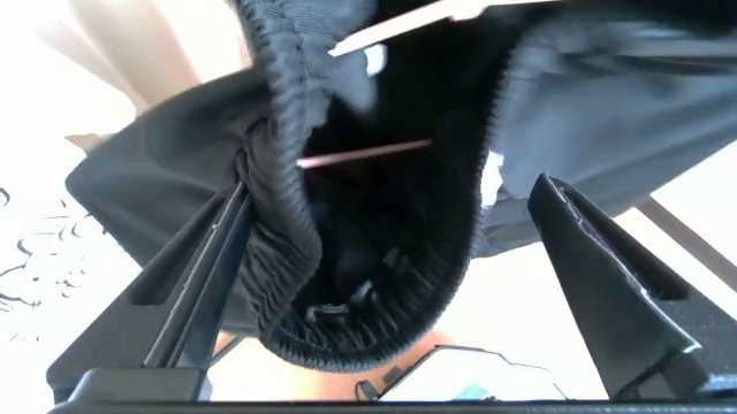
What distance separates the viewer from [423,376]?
888 mm

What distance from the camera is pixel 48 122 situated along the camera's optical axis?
445 mm

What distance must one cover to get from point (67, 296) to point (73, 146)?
0.675ft

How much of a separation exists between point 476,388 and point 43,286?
0.845 metres

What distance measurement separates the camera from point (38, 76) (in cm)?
41.1

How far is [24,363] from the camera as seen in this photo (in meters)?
0.412

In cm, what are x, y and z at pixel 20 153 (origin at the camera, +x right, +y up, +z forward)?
(-35.2, 5.4, 38.4)

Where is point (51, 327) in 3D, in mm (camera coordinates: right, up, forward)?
(-383, -147, 459)

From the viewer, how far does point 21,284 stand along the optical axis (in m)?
0.436

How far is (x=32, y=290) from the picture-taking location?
0.452 m

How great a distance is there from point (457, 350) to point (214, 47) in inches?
32.60

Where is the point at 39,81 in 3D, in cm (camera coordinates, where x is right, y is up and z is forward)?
(-35.9, 13.9, 41.6)

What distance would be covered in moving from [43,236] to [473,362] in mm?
857

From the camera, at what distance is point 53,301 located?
1.600 feet

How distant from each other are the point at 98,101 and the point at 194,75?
196mm

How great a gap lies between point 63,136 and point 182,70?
0.761ft

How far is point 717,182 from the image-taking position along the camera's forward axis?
113.0cm

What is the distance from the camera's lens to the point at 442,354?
912mm
